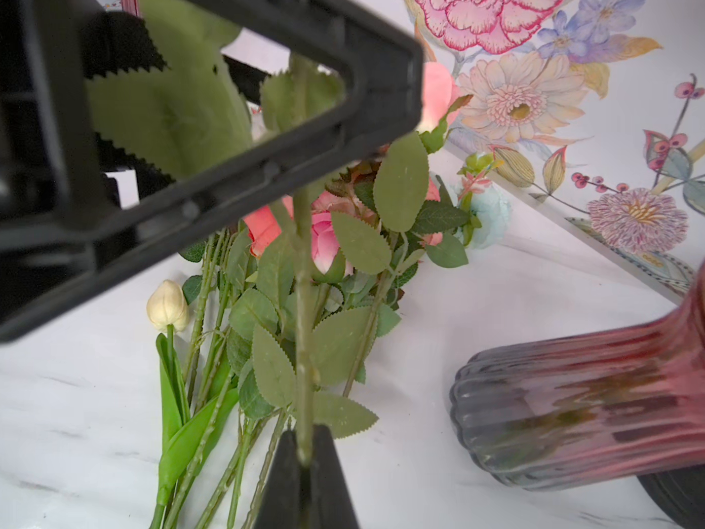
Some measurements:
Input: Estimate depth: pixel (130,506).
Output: 234 millimeters.
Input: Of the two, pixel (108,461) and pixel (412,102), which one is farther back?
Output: Pixel (108,461).
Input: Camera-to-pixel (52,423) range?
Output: 241 millimeters.
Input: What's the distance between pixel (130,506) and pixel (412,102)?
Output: 317 millimeters.
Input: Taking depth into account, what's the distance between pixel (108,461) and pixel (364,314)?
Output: 229 millimeters.
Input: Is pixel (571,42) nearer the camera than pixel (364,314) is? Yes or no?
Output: No.
